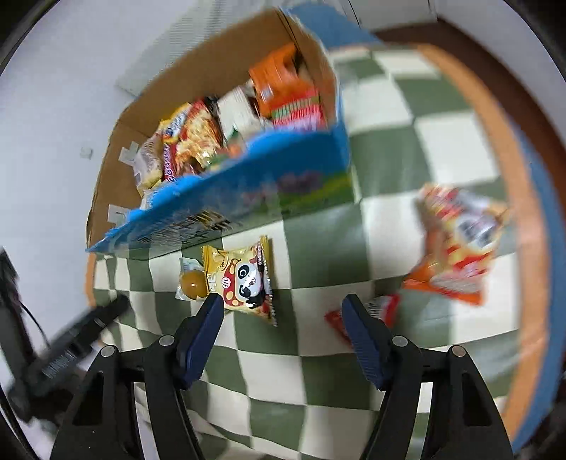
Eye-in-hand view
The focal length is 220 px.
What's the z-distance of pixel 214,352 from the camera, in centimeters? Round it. 27cm.
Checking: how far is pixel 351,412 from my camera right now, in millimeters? 185mm.
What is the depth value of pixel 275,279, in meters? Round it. 0.23m.
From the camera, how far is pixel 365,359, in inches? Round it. 3in.
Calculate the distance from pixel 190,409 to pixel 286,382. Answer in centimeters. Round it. 24cm.
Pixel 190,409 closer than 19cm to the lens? No.
